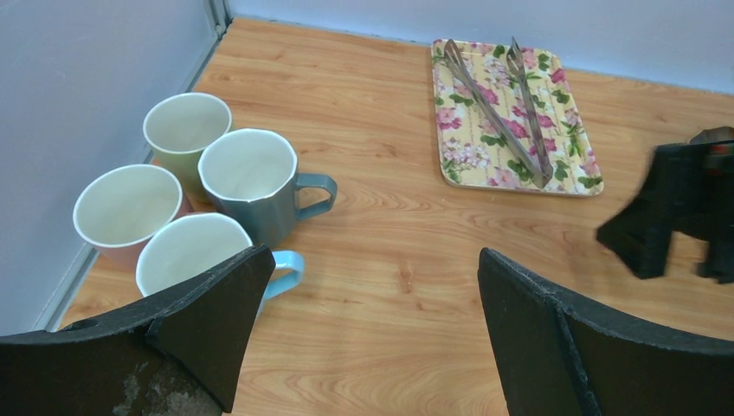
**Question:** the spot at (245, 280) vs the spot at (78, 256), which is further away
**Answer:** spot at (78, 256)

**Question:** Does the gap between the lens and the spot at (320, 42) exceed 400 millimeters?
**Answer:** Yes.

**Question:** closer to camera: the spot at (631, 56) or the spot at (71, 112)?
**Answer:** spot at (71, 112)

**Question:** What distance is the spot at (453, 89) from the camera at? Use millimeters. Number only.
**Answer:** 565

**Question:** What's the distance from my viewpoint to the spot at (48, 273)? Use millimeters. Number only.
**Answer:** 392

